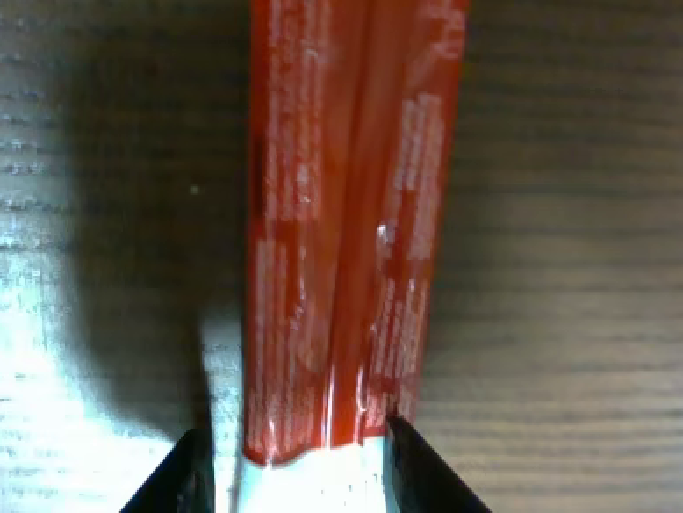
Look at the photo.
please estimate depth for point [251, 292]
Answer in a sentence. The image puts point [251, 292] at a depth of 8.5 centimetres.
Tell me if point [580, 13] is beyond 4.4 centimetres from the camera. Yep
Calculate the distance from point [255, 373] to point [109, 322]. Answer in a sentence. Between point [255, 373] and point [109, 322], the distance is 2.4 centimetres.
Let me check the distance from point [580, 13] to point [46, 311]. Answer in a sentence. Taking depth into account, point [580, 13] and point [46, 311] are 8.8 centimetres apart.
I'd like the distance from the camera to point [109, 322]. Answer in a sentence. Looking through the camera, point [109, 322] is about 8.4 centimetres away.
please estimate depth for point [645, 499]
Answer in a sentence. Point [645, 499] has a depth from the camera of 12.5 centimetres.
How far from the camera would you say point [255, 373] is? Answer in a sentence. The camera sees point [255, 373] at a depth of 9.0 centimetres.
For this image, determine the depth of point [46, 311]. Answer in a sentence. The camera is separated from point [46, 311] by 8.1 centimetres.
